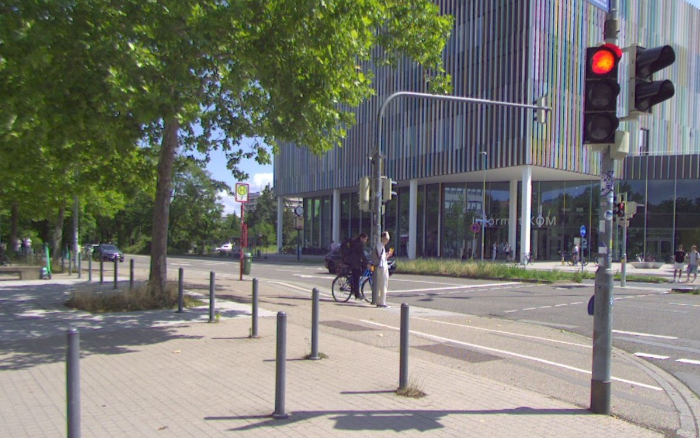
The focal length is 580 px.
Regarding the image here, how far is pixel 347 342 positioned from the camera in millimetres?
7797

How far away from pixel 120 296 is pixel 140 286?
0.43 m

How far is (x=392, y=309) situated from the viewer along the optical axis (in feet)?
43.8

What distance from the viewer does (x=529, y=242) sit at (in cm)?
4817

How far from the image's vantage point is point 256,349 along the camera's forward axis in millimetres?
7400

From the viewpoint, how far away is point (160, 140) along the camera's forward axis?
1279 cm

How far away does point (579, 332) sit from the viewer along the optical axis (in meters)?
10.5

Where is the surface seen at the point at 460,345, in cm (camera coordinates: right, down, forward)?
(161, 177, 827)

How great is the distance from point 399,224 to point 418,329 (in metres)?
59.2

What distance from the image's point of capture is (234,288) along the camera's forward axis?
16165 millimetres

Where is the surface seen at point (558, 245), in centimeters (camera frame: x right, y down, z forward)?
(2112, 262, 5794)

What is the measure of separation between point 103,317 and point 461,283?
1543 centimetres

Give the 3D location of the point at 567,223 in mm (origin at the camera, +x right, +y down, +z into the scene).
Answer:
(21836, 392, 57786)

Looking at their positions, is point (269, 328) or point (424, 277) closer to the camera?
point (269, 328)

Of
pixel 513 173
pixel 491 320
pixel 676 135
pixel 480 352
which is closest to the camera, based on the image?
pixel 480 352

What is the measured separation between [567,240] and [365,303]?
48174 mm

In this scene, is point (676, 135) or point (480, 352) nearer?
point (480, 352)

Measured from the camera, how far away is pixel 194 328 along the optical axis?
29.4ft

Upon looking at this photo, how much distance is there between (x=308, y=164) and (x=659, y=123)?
40927 millimetres

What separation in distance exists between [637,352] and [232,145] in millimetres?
13335

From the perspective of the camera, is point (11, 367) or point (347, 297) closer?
point (11, 367)

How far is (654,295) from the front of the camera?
17.4m

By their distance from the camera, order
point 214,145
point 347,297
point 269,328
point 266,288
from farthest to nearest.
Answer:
point 214,145 > point 266,288 > point 347,297 > point 269,328
